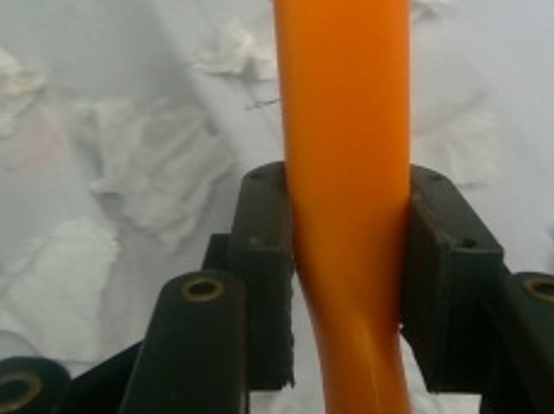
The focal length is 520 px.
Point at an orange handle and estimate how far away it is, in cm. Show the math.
Pixel: (340, 71)
Opposite edges: (288, 180), (409, 175)
Span in the image = √((409 − 288)² + (180 − 175)²) = 121 px
Physical span ≈ 2.1 cm
Distance from the camera = focal length × physical span ÷ span in the image = 520 × 2.1 ÷ 121 = 9.0 cm
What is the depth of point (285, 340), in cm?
7.9
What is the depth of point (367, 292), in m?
0.092
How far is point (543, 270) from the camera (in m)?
0.217
